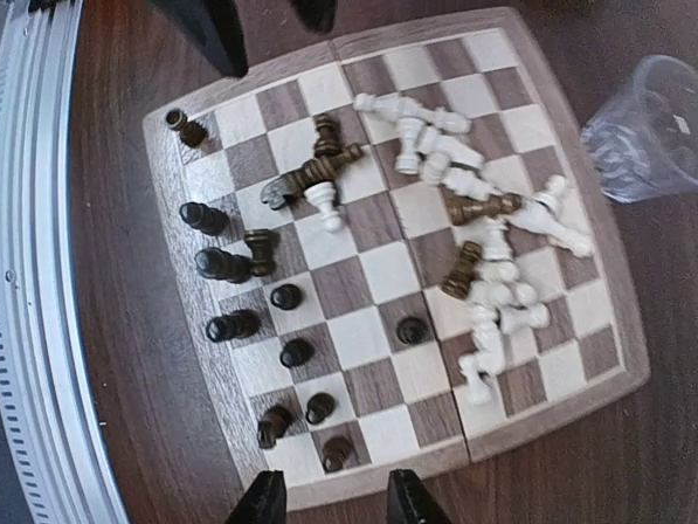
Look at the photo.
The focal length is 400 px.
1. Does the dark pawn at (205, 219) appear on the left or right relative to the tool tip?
left
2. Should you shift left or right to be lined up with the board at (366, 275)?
right
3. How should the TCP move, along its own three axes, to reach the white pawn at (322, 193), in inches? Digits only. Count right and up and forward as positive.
[-0.3, 1.7, 6.1]
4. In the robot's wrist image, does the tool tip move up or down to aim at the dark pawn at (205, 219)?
up
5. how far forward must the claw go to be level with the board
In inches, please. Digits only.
5.8
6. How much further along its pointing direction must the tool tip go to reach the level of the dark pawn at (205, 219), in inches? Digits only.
5.7
